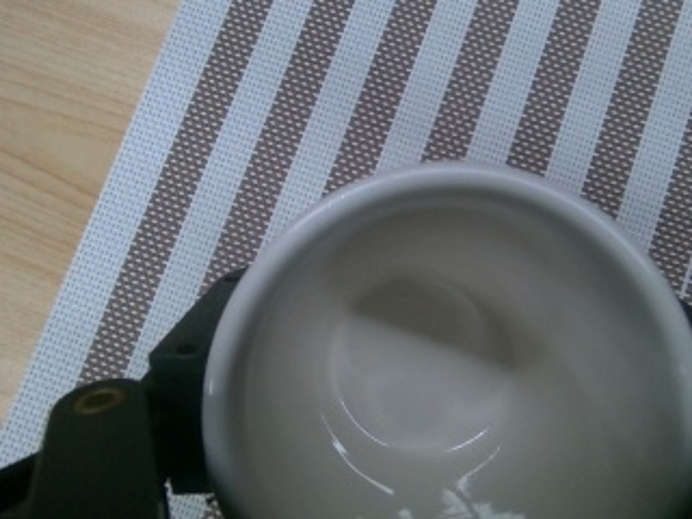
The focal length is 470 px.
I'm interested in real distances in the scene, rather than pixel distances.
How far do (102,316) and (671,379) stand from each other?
5.30 inches

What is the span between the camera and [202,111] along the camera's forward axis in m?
0.14

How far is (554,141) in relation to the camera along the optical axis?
0.421ft

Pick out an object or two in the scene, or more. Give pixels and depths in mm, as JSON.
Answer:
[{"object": "white cup", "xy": [448, 357], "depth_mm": 98}]

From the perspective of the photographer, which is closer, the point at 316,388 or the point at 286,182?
the point at 316,388

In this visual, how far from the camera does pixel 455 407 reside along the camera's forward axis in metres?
0.10

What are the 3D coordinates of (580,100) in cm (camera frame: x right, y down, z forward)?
(6.7, -4.6, 12.9)

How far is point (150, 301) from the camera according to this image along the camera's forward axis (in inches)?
5.30

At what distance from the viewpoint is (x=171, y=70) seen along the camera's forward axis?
0.461ft

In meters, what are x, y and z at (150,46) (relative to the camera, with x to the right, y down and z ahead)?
(-0.057, -0.062, 0.142)

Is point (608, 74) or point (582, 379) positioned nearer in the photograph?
point (582, 379)

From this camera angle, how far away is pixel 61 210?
5.49 inches

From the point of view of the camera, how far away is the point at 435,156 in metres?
0.13

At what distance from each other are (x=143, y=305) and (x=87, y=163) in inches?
1.75

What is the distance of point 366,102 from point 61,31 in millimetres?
92

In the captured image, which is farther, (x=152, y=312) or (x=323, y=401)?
(x=152, y=312)

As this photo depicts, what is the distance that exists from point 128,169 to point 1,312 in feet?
0.17

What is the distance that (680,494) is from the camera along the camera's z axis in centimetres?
6.3
